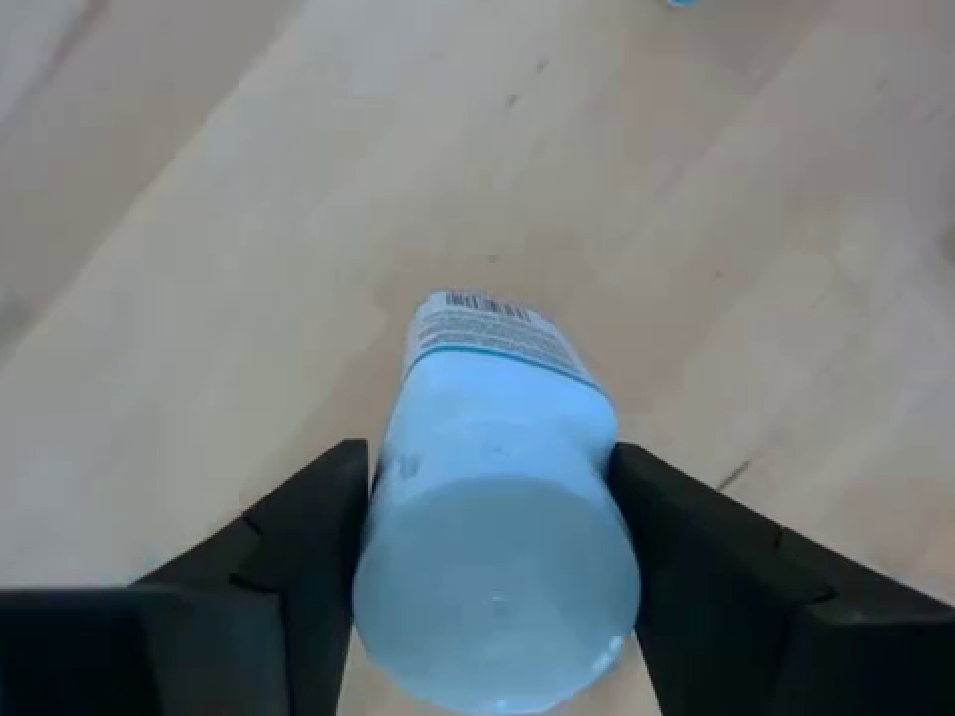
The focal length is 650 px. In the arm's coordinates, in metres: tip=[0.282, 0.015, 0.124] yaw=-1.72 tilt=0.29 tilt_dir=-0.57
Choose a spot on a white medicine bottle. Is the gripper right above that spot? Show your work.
White medicine bottle: at (494, 500)
Where the gripper would land: (495, 476)
Gap right in the image ≈ -0.005 m
Gap up in the image ≈ 0.003 m
Image right, in the arm's axes = (cos(yaw), sin(yaw)) = (cos(-1.72), sin(-1.72)) = (-0.149, -0.989)
Image up, in the arm's axes = (-sin(yaw), cos(yaw)) = (0.989, -0.149)
Move = gap right × image right + gap up × image up = -0.005 × (-0.149, -0.989) + 0.003 × (0.989, -0.149) = (0.004, 0.004) m
New position = tip + move = (0.282, 0.015) + (0.004, 0.004) = (0.286, 0.019) m
Length of the move = √(0.004² + 0.004²) = 0.006 m
Lined up (within 0.02 m)? 0.006 < 0.02, so yes
